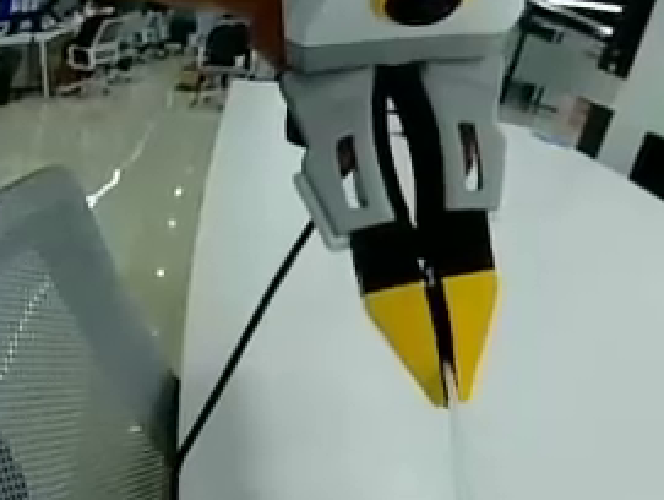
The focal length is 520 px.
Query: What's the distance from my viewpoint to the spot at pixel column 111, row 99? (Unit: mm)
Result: Its depth is about 4498 mm.
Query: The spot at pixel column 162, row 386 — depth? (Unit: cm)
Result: Around 33.4 cm.
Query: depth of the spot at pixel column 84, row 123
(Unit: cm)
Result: Estimated at 381.8 cm.
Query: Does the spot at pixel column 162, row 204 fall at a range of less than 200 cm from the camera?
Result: no
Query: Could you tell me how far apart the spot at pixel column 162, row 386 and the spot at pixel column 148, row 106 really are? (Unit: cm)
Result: Best guess: 453.5 cm.
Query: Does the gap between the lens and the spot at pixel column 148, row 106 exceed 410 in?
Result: no
